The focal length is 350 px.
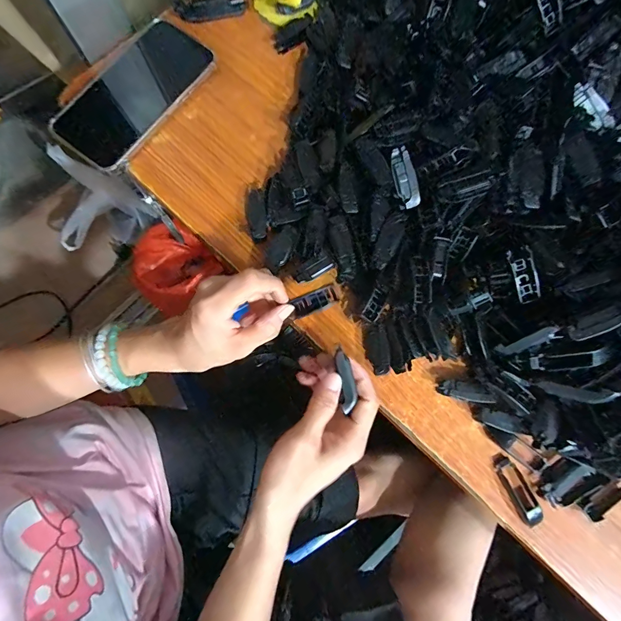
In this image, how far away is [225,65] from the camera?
369 millimetres

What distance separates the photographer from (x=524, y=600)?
595mm

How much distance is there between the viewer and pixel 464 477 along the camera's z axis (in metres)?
0.304

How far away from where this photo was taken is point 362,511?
0.451m

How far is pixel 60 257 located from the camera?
36.61 inches

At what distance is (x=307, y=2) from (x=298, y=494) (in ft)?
1.591

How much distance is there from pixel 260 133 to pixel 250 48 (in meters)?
0.106

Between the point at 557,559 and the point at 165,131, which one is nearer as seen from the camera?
the point at 557,559

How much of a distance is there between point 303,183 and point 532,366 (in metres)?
0.249

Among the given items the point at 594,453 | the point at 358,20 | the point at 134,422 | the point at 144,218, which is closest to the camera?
the point at 594,453

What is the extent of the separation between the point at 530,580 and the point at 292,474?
62.7 cm

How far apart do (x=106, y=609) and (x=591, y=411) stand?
38.0 cm

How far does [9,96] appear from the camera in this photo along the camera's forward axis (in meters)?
0.924

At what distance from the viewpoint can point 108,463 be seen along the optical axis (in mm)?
361

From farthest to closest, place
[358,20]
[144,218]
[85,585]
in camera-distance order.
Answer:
[144,218], [358,20], [85,585]

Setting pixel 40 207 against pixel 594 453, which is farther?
pixel 40 207

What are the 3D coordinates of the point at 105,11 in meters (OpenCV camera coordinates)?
(-0.215, -0.315, 0.372)

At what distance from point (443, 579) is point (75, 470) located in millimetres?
387

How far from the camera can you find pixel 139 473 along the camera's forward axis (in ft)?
1.210

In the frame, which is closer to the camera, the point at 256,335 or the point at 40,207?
the point at 256,335

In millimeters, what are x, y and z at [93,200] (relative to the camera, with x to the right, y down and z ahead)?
(-503, -255, 818)

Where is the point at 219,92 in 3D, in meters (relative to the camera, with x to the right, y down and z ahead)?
(-0.095, -0.228, 0.369)

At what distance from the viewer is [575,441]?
282 millimetres
